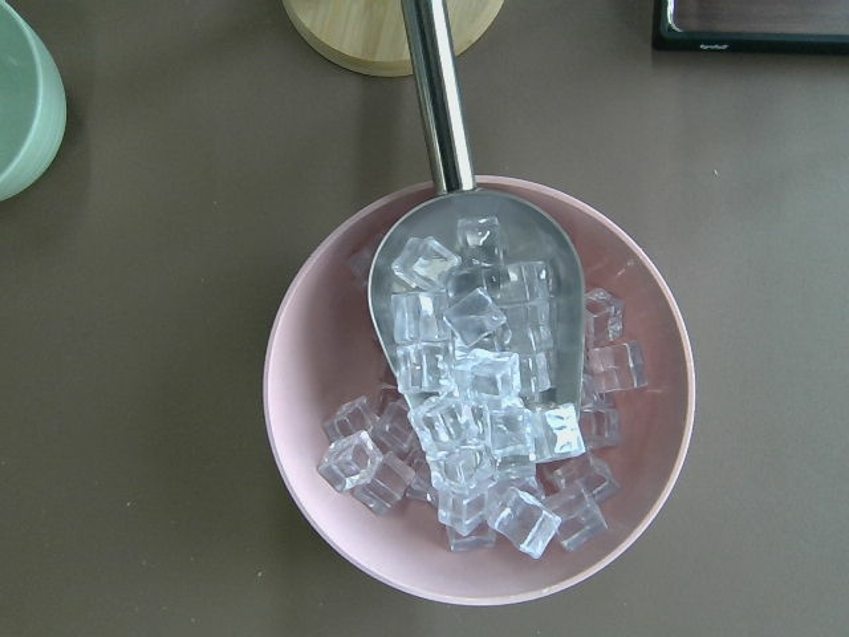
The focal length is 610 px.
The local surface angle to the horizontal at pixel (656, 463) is 80°.
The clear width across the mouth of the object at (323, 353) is 190 millimeters.
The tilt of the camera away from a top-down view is 5°.
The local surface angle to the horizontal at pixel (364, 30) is 1°.
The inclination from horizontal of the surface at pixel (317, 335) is 75°.
